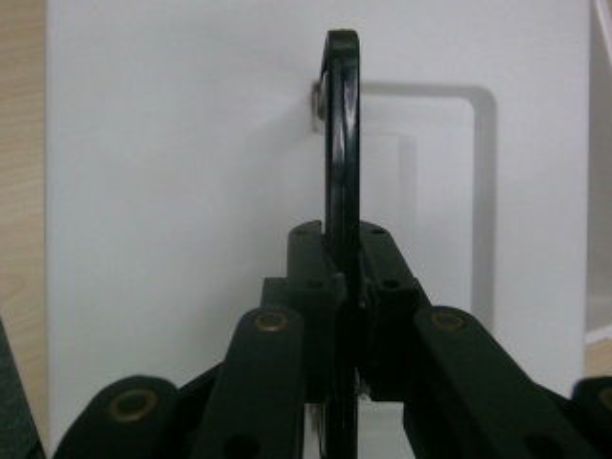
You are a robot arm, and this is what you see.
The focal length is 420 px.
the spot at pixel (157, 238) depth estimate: 5.9 inches
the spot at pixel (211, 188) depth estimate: 6.0 inches
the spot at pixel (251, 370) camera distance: 2.4 inches
